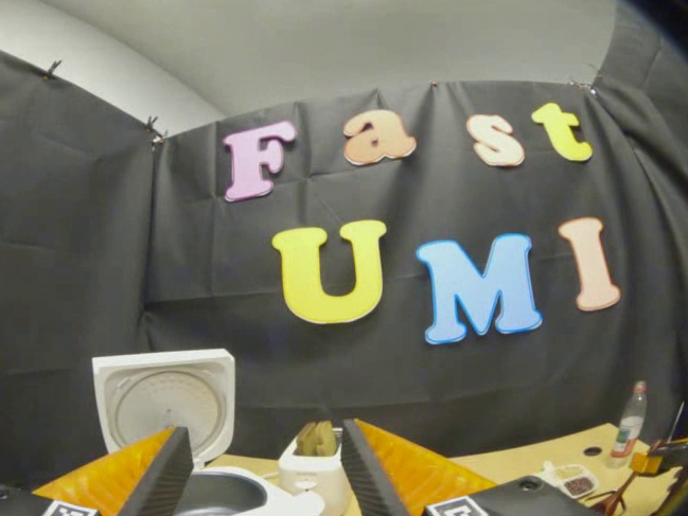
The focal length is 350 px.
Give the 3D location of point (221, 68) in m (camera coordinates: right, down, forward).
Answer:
(-0.971, -1.988, 2.475)

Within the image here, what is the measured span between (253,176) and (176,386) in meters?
0.94

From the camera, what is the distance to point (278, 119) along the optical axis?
1.27 m

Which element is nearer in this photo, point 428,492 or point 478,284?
point 428,492

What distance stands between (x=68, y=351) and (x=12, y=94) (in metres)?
1.03

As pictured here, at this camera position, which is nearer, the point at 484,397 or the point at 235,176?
the point at 484,397

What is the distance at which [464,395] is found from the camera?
852mm

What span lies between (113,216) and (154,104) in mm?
1757

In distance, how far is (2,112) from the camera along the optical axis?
1.801ft

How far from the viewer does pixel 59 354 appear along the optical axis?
2.280 feet

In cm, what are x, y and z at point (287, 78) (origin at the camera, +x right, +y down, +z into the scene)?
(-40.3, -187.6, 268.6)

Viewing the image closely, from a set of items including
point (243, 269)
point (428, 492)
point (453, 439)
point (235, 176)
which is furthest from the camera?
point (235, 176)

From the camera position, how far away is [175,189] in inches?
49.89

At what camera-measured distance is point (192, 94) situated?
269.2 cm

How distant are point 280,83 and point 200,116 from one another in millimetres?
839

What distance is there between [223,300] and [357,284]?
453 millimetres

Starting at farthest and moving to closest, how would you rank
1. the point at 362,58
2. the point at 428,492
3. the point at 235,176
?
the point at 362,58 > the point at 235,176 > the point at 428,492

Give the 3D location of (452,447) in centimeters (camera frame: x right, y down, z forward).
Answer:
(35.5, 60.3, 81.2)

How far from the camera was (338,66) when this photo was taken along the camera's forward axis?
2520 millimetres

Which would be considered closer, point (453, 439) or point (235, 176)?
point (453, 439)

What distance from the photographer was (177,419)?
19.02 inches

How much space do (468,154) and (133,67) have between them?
2.59m

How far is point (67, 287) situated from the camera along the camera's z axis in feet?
2.56
